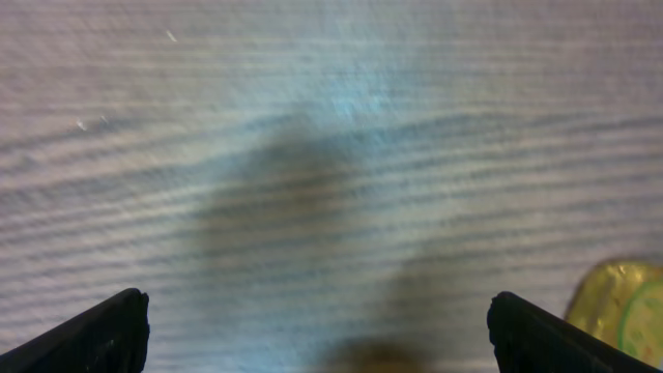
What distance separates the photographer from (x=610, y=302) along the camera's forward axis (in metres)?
0.148

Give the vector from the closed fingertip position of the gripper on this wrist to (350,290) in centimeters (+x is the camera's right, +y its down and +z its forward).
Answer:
(1.1, 1.5, 6.5)

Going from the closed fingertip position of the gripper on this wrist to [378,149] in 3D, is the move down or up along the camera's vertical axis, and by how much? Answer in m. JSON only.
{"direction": "up", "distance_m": 0.051}

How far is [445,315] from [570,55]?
5.40 inches

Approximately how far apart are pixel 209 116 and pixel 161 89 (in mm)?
25

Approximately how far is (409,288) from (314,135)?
3.37 inches

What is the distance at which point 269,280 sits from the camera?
0.158 m

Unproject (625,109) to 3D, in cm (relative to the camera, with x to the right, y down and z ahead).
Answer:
(14.2, -3.6, 16.0)

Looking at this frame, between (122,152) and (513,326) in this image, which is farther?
(122,152)

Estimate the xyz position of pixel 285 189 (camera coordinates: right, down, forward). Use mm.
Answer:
(-20, 2, 156)

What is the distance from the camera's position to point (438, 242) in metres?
0.160

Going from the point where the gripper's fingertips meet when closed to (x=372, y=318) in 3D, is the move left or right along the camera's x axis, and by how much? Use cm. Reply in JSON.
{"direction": "right", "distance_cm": 2.1}

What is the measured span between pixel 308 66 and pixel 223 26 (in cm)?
4.2

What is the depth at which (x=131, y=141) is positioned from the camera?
0.151m

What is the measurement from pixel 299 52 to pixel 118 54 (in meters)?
0.081

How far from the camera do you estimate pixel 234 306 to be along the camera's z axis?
0.518ft

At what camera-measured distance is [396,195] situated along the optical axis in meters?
0.158

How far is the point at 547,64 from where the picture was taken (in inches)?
6.18

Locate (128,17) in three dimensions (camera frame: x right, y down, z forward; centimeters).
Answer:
(-8.9, -7.5, 14.8)

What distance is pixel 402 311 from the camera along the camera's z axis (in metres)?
0.161

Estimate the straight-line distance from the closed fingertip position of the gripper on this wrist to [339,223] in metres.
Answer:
0.065

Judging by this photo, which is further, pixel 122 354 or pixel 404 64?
pixel 404 64

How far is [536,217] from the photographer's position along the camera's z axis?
16.1cm

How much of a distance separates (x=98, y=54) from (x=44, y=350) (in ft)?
0.440

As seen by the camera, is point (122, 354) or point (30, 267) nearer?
point (122, 354)
